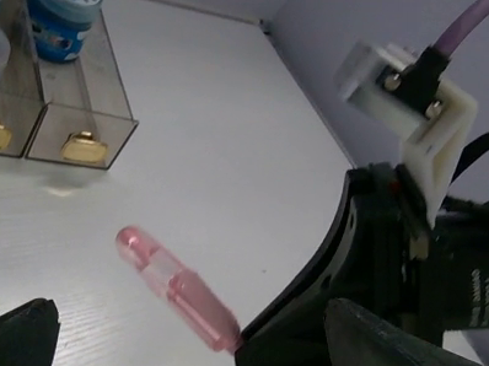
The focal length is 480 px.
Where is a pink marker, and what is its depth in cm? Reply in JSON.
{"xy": [171, 279], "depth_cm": 25.0}
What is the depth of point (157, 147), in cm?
50.4
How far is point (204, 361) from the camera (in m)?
0.395
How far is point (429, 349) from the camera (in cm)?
9.9
